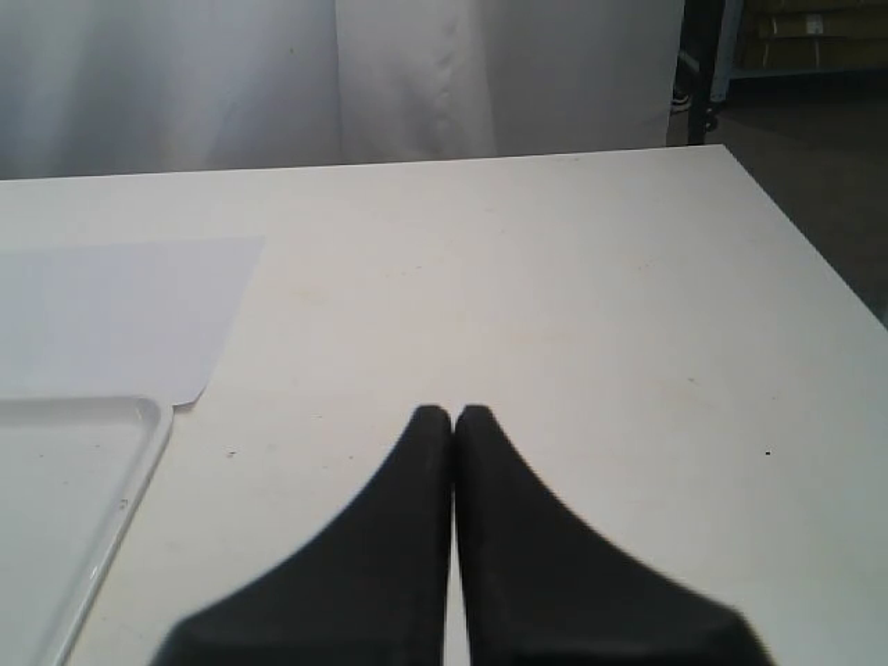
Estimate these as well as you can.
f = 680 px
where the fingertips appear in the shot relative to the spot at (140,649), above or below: Above
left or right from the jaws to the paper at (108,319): Left
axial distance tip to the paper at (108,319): 13.5 in
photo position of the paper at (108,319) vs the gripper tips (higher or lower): Higher
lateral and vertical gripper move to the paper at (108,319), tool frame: Left: 9.0 in and down: 4.0 in
